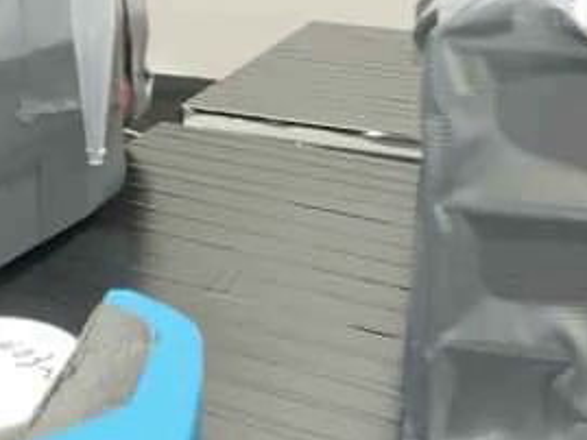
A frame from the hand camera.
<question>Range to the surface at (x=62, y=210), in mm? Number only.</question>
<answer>352</answer>
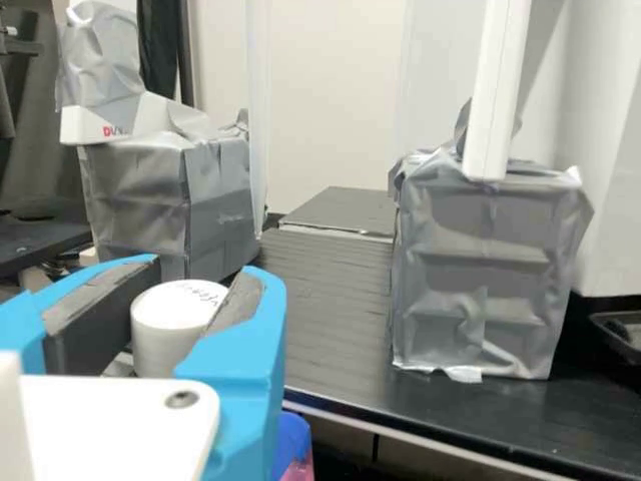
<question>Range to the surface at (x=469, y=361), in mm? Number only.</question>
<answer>248</answer>
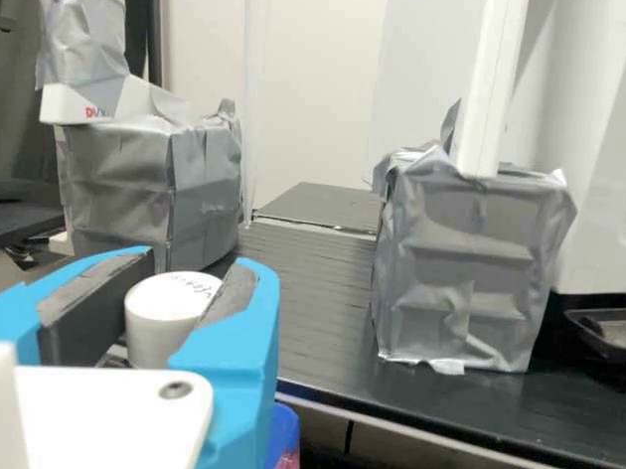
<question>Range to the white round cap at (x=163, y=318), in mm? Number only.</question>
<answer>111</answer>
